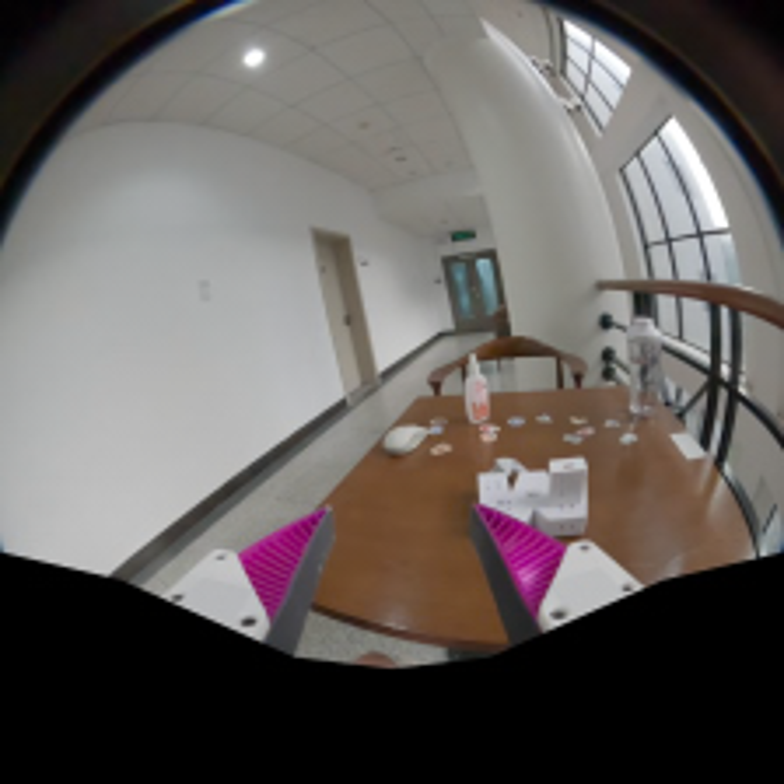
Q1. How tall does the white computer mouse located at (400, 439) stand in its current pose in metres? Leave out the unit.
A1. 0.035

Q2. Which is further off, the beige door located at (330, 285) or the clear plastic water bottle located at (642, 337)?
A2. beige door

